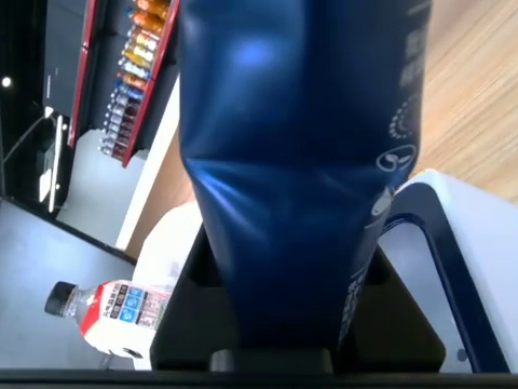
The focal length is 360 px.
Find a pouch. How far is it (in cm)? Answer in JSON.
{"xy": [296, 161], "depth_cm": 4.9}
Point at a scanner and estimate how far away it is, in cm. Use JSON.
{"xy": [490, 270], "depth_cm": 12.0}
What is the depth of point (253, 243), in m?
0.055
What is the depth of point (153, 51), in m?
2.011
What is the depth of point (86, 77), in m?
2.150
